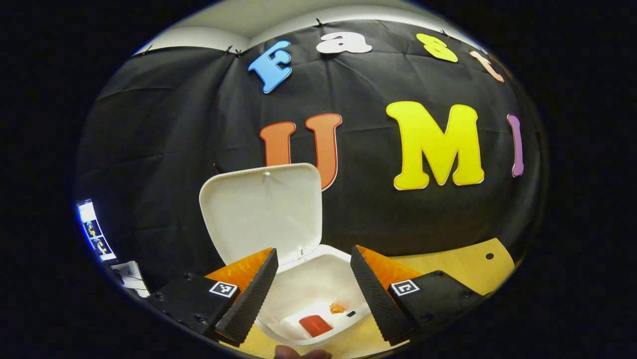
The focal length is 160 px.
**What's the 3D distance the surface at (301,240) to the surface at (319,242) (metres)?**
0.049

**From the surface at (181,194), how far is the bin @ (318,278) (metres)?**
0.643

